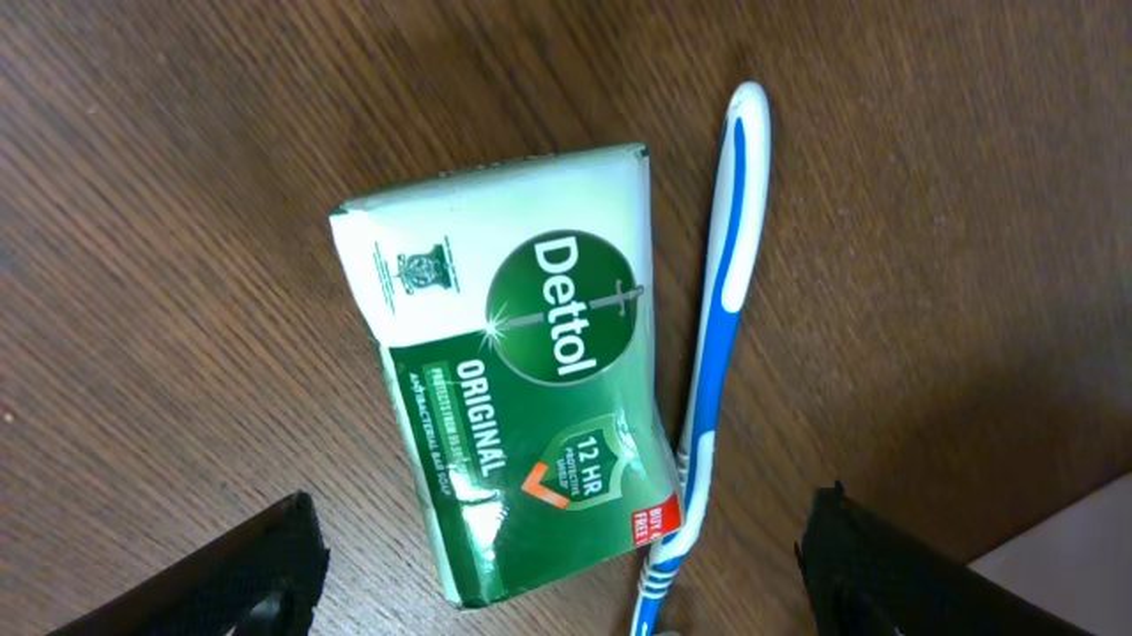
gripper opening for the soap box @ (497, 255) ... 50 mm
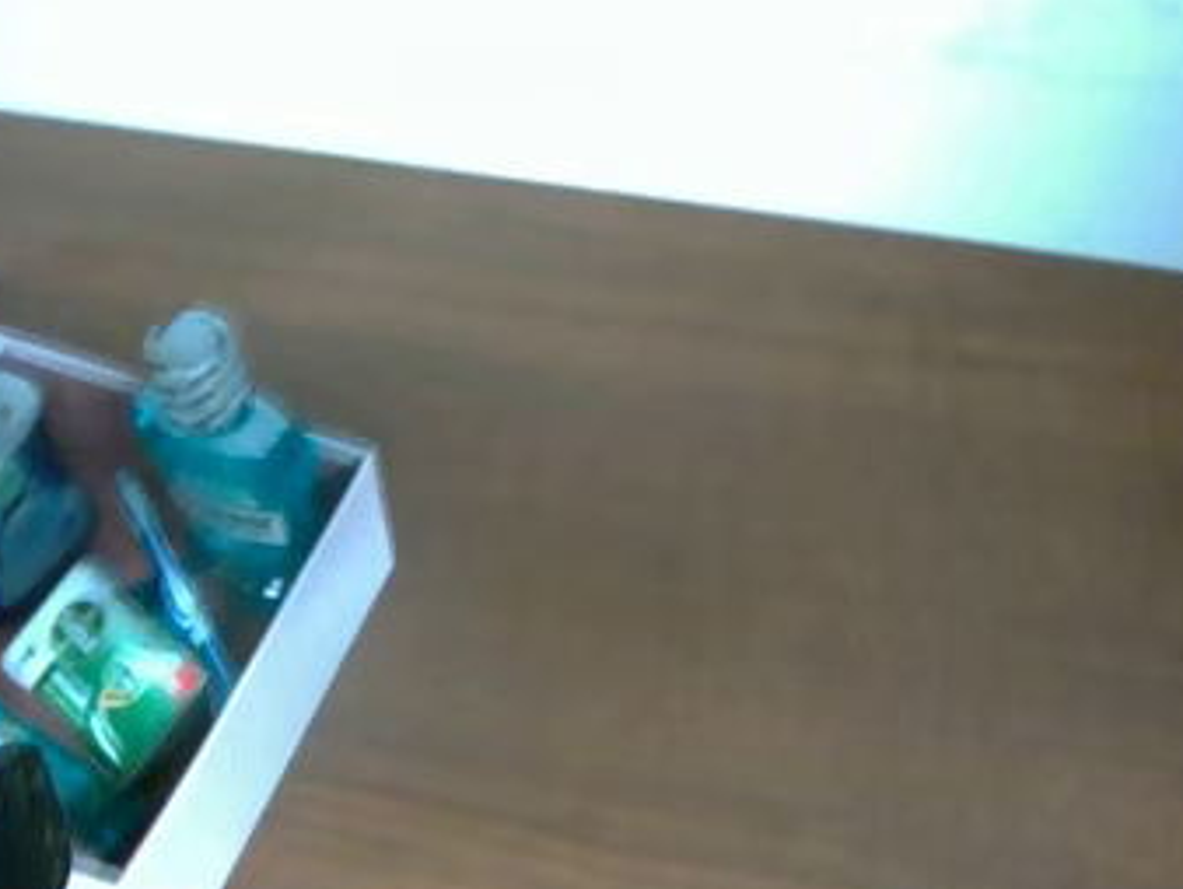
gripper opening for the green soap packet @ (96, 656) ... 51 mm
